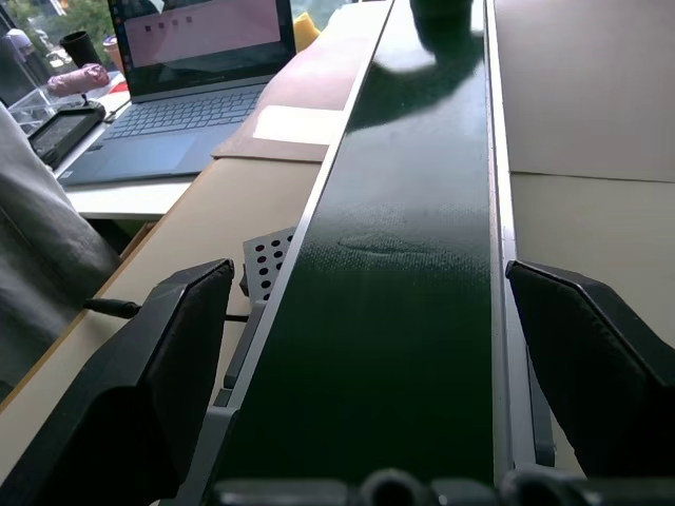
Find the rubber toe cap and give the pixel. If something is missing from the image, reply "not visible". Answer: not visible
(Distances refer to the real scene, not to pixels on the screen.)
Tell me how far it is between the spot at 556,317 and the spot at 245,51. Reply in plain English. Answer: Measured point to point, the spot at 556,317 and the spot at 245,51 are 65.0 cm apart.
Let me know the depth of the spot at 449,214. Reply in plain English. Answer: The estimated depth of the spot at 449,214 from the camera is 15.9 cm.
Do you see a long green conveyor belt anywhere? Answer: Yes.
